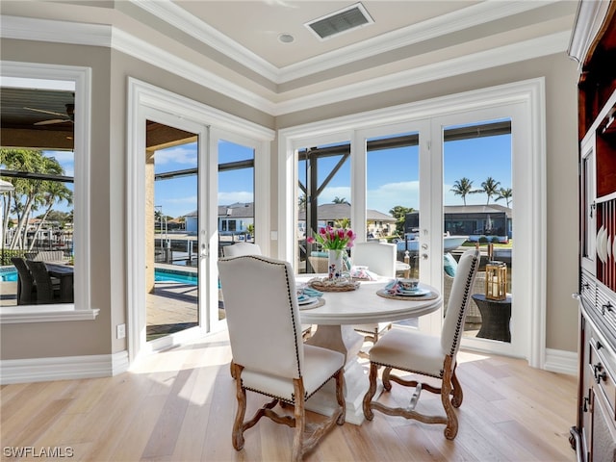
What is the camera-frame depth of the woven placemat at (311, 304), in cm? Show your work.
Opposite edges: (299, 307), (325, 301)
Actual size across the view: about 14.3 cm
Size in pixels = sqrt((325 - 299)^2 + (307 - 301)^2) = 27 px
Focal length: about 330 px
Depth = focal length * actual size / size in pixels = 330 * 14.3 / 27 = 174.8 cm
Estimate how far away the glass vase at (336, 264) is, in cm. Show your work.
Opposite edges: (335, 249), (335, 279)
Actual size across the view: about 21.1 cm
Size in pixels = 279 - 249 = 30 px
Depth = focal length * actual size / size in pixels = 330 * 21.1 / 30 = 232.1 cm
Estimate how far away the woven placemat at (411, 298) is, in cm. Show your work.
Opposite edges: (376, 294), (438, 296)
Actual size across the view: about 36.4 cm
Size in pixels = sqrt((438 - 376)^2 + (296 - 294)^2) = 62 px
Depth = focal length * actual size / size in pixels = 330 * 36.4 / 62 = 193.7 cm
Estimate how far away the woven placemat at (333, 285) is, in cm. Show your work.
Opposite edges: (307, 284), (360, 284)
Actual size across the view: about 34.8 cm
Size in pixels = 360 - 307 = 53 px
Depth = focal length * actual size / size in pixels = 330 * 34.8 / 53 = 216.7 cm
